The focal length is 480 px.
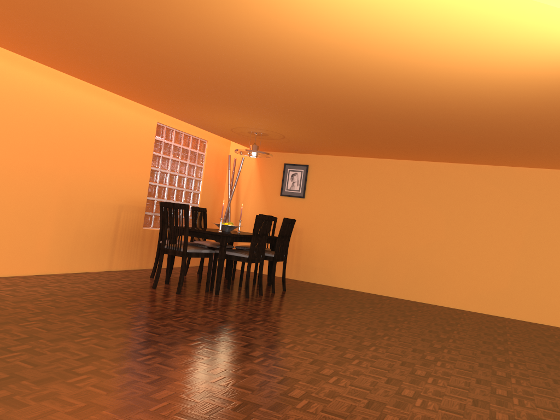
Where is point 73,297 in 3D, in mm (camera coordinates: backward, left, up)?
(-3601, 1537, -648)

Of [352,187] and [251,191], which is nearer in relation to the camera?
[352,187]

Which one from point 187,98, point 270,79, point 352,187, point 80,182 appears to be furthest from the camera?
point 352,187

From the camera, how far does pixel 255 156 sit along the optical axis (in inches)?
215

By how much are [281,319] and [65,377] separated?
198 cm

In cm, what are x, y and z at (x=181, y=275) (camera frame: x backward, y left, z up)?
(-431, 88, -58)

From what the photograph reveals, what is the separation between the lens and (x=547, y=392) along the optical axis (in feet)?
8.79

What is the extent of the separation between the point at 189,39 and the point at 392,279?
13.8 ft

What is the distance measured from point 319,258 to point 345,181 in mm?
1076

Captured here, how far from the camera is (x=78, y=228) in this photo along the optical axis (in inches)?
186

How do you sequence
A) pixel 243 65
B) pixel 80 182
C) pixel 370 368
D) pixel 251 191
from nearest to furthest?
pixel 370 368
pixel 243 65
pixel 80 182
pixel 251 191

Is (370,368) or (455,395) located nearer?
(455,395)

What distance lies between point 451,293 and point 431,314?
2.78 feet

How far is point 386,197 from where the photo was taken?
6128 millimetres

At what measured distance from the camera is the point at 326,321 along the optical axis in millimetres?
3920

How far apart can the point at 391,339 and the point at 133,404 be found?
222cm

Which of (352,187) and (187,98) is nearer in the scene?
(187,98)

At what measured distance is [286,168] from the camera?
6713mm

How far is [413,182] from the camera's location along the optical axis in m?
6.01

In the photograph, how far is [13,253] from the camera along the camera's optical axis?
412cm

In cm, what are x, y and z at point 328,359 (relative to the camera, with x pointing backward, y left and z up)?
(-279, -28, -86)

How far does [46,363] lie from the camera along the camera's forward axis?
213 centimetres

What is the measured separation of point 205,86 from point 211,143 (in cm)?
297
